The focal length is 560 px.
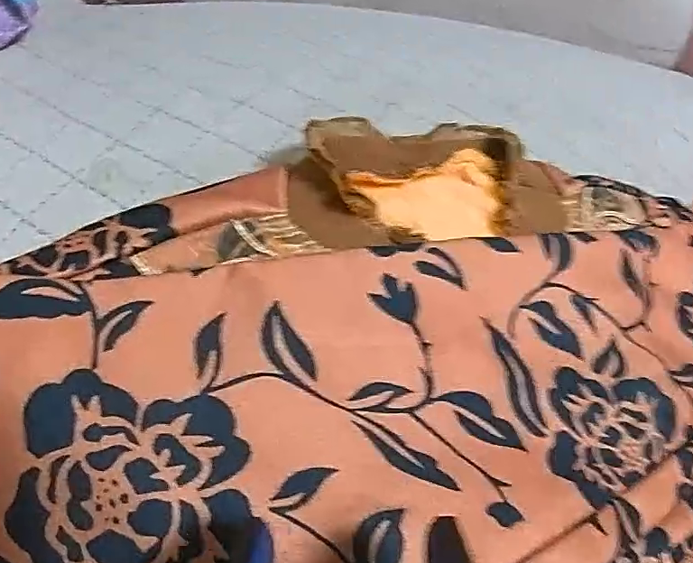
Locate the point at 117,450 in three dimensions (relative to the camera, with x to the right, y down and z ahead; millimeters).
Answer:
(-64, 45, 140)

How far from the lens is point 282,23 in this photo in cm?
40.5

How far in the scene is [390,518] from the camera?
0.504 feet

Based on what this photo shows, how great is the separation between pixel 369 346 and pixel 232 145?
14.4 centimetres

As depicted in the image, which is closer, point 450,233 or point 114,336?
point 114,336

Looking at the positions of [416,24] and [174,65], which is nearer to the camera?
[174,65]

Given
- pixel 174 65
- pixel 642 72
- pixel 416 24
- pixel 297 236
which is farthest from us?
pixel 642 72

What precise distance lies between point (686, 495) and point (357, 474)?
14.3 centimetres

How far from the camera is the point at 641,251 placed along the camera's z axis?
0.27m

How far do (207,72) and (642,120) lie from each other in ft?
1.27

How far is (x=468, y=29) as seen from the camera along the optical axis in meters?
0.49

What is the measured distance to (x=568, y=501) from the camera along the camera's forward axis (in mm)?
171

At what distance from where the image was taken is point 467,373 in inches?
7.79

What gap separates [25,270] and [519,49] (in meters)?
0.47

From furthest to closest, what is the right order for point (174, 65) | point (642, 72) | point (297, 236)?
point (642, 72), point (174, 65), point (297, 236)

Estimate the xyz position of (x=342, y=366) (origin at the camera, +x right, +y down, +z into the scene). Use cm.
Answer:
(-0.1, 2.9, 18.5)

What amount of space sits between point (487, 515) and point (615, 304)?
0.432ft

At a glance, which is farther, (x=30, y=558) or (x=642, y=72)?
(x=642, y=72)

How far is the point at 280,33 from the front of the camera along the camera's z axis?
0.39m

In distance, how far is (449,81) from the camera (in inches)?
15.29

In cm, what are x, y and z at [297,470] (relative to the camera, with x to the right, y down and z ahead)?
(-1.5, 5.5, 15.5)

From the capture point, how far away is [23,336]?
149mm

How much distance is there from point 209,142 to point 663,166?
0.36 meters
